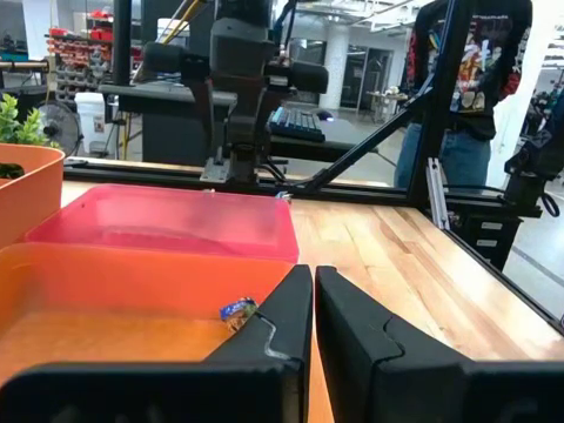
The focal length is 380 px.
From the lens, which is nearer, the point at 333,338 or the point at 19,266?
the point at 333,338

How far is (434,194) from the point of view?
702mm

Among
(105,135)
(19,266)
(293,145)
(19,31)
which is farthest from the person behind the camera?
(19,31)

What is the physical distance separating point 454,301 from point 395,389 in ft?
1.485

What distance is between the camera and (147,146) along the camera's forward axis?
238.7 centimetres

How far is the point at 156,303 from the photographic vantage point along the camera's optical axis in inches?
14.19

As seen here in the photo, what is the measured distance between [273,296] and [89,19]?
461.4 centimetres

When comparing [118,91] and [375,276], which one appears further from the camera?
[118,91]

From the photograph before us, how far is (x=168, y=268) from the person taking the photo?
34.6 centimetres

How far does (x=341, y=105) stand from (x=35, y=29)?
3.359 meters

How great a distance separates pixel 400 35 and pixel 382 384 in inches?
189.08

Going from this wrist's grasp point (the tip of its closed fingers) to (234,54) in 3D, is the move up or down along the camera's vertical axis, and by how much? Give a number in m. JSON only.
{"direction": "up", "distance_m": 0.176}

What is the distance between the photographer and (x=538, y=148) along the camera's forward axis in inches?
28.31

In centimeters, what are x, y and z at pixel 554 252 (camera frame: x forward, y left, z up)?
(243.5, -174.5, -26.1)

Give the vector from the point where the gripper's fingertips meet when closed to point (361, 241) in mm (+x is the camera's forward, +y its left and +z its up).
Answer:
(472, -111, -26)

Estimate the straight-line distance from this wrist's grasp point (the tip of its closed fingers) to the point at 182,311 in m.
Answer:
0.287

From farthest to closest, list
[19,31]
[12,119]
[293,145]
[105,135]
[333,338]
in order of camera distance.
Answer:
[19,31] → [105,135] → [293,145] → [12,119] → [333,338]

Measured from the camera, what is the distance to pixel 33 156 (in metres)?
0.425

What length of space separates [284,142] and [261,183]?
0.220 metres

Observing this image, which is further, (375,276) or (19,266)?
(375,276)

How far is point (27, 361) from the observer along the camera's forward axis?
297mm

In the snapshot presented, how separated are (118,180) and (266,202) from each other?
35.7 cm

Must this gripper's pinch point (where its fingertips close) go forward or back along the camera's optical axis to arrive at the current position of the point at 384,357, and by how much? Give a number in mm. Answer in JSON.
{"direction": "back", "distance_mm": 51}

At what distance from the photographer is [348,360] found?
7.1 cm

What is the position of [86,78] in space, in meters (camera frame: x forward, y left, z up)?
(3.517, 1.828, 1.244)

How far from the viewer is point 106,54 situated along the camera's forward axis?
11.929ft

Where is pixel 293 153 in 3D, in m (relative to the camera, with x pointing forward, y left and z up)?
(0.956, -0.027, 0.145)
